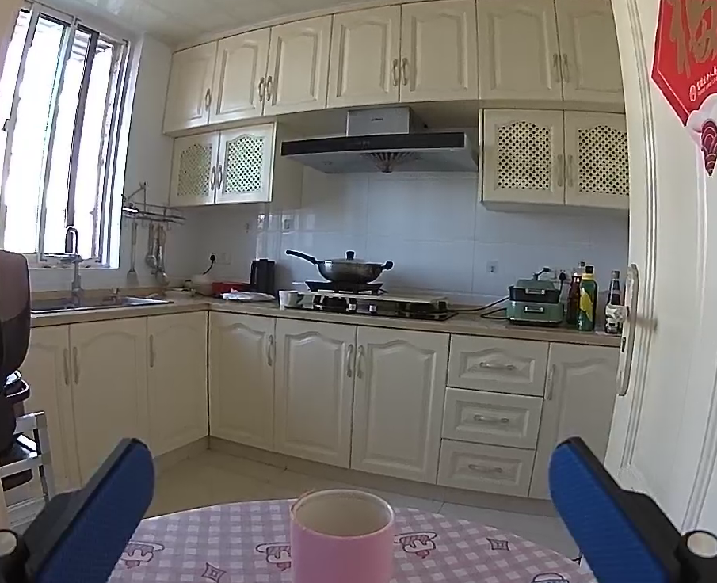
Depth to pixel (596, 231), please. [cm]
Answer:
That's 215.0cm.
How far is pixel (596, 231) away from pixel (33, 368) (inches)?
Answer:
It comes to 96.4in.
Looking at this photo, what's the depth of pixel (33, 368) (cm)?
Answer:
Looks like 141.3cm.
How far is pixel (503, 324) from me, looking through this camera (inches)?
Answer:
About 77.7in.
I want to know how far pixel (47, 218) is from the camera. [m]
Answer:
Approximately 2.080m.
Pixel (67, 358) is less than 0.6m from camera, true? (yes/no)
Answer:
no
